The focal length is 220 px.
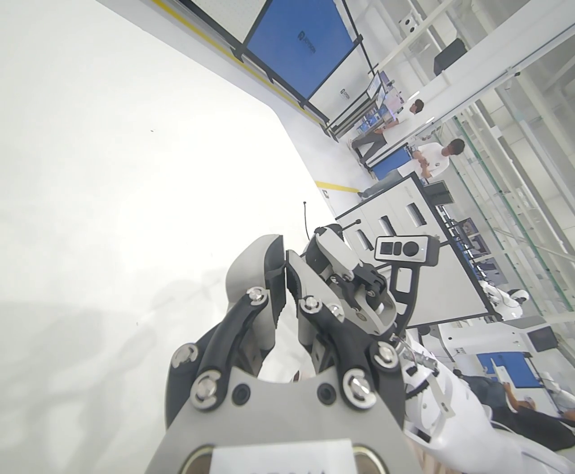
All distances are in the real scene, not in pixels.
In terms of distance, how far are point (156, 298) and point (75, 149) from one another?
15.9 centimetres

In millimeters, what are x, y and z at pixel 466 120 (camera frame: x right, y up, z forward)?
(3424, 2459, 3748)

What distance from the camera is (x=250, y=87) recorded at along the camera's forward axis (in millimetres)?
1810

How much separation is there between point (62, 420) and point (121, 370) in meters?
0.038

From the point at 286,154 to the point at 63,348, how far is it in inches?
20.53

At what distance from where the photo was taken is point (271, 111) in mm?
556

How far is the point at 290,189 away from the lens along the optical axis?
0.459 m

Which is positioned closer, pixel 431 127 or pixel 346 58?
pixel 346 58

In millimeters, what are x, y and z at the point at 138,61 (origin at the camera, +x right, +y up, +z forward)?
(-210, 272, 285)

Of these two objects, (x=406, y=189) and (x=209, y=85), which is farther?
(x=406, y=189)

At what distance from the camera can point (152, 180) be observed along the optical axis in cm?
22.9

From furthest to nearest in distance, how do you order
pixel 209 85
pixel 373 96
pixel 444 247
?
pixel 373 96 > pixel 444 247 > pixel 209 85

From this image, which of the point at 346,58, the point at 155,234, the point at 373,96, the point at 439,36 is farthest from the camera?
the point at 439,36

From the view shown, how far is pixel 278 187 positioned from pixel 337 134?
12.134ft

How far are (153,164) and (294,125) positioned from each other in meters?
2.410

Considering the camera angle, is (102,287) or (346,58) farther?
(346,58)

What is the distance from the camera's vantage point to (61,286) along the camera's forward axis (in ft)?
0.473

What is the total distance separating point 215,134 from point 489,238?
523.6 cm

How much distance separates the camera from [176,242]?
22.0 cm

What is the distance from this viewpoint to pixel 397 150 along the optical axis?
3823 millimetres

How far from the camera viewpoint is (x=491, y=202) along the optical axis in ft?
12.237

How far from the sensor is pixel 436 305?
88.7 cm

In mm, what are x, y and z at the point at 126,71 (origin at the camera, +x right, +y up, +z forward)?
(-210, 238, 263)
